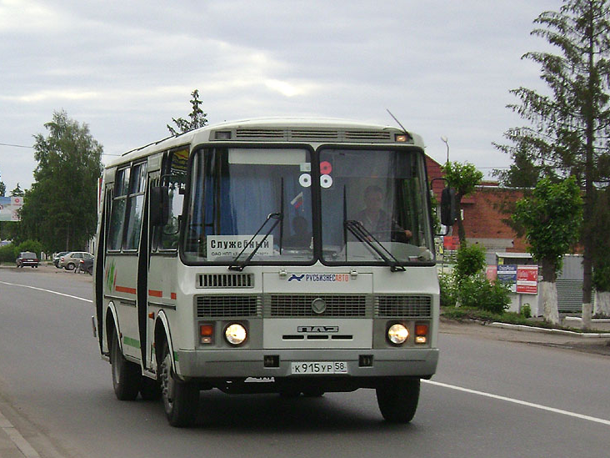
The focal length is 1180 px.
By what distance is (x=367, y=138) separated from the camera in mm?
10541

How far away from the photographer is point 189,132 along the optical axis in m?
10.7

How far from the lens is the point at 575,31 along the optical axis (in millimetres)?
42018

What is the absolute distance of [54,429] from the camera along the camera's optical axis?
11109 mm

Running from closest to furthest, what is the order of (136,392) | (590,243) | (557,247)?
(136,392), (557,247), (590,243)

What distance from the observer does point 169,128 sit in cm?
6692

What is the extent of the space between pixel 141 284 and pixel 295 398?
254 cm

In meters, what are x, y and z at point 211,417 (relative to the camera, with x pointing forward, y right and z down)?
(11.74, -0.93, 1.88)

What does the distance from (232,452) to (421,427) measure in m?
2.18

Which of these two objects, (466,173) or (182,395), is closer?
(182,395)

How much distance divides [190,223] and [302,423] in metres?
2.42

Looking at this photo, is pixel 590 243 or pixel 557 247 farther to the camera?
pixel 590 243

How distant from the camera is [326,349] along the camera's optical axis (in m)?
10.2

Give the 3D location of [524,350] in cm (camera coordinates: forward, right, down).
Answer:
(2253, 419, 232)

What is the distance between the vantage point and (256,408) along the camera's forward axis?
1260 cm

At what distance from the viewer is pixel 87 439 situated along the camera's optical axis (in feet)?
34.3

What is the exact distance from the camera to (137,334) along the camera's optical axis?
1217cm

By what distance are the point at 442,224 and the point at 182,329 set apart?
2.51m

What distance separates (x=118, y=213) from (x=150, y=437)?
373 centimetres

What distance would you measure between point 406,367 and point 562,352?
13114 millimetres

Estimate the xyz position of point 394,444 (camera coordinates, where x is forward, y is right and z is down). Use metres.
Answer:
(9.94, 0.76, 1.81)

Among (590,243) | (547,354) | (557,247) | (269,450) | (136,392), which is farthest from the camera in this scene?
(590,243)

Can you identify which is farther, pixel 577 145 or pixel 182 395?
pixel 577 145
